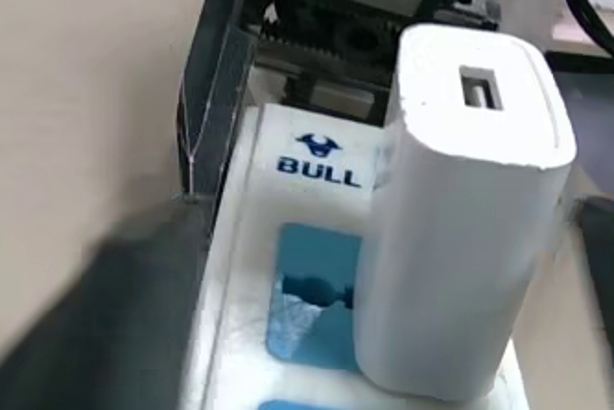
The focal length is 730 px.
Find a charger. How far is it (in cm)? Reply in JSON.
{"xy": [463, 207], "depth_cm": 9.6}
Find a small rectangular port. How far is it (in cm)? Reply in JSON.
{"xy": [478, 89], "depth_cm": 10.9}
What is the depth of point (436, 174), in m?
0.095
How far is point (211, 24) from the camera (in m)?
0.185
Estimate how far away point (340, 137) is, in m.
0.167
